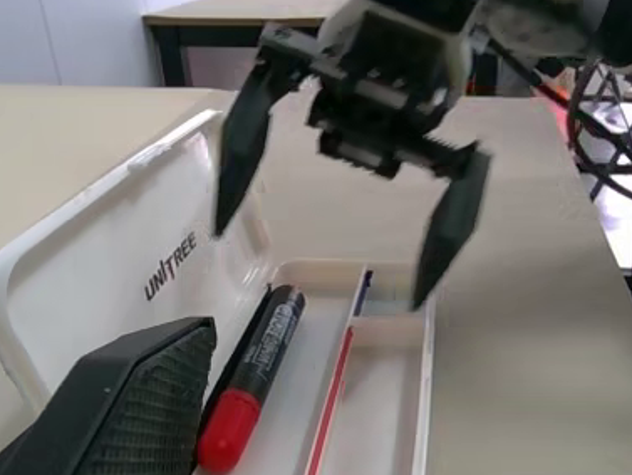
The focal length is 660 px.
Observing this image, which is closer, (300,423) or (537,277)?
(300,423)

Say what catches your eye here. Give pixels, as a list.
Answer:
- desk (247, 2)

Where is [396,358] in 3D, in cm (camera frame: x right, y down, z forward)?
(3.6, 5.4, 28.9)

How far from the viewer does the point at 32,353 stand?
18.4 cm

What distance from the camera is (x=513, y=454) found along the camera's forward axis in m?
0.232

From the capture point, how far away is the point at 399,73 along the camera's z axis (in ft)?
0.798

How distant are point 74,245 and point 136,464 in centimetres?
15.3

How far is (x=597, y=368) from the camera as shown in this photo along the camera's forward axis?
278 millimetres

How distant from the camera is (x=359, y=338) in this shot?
0.297m

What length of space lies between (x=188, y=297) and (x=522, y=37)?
0.200 meters

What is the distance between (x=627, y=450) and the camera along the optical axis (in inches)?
8.95

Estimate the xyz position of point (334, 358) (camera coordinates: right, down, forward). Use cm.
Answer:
(0.8, 5.5, 29.8)

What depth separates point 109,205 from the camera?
235mm

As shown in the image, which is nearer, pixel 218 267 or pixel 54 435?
pixel 54 435

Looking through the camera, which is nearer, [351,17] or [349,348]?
[351,17]

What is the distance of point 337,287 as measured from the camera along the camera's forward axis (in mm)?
356

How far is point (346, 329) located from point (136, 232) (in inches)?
3.91

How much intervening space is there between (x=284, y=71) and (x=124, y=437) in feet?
0.657
